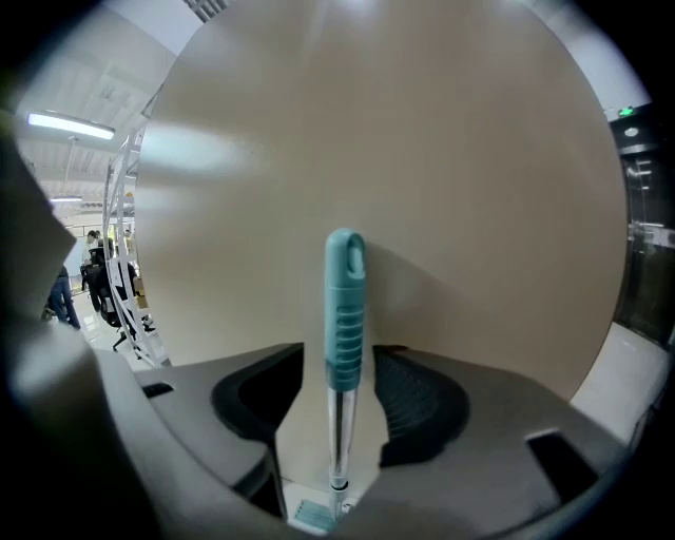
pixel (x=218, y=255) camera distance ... 11.5 cm
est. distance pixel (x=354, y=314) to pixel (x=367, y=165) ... 9.3 cm
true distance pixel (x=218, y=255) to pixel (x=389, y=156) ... 14.8 cm
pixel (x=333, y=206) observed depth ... 9.6 cm
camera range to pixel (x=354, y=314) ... 9.3 cm
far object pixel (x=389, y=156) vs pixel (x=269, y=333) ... pixel (x=269, y=333)
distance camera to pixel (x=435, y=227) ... 8.6 cm
